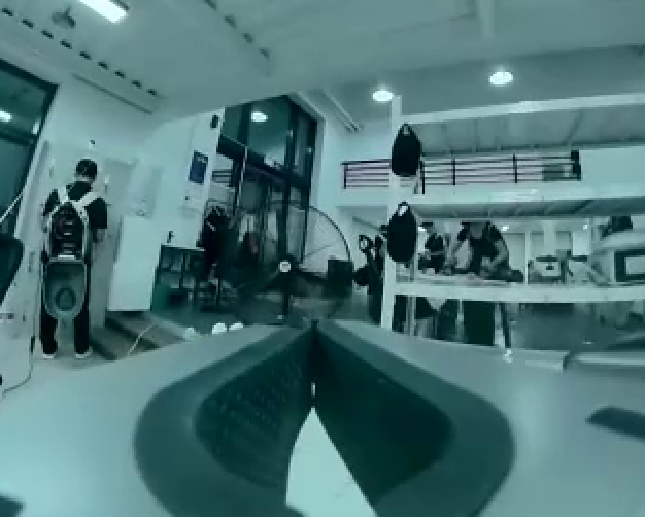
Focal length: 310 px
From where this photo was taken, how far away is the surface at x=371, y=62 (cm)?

211.2 centimeters

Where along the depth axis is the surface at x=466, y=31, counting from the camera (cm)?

173.2 centimeters

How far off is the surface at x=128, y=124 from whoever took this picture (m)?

3.112 meters

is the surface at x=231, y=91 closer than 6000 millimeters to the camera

yep

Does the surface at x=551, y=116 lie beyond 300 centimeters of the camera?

nope

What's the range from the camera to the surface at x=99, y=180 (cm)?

263.8 centimeters

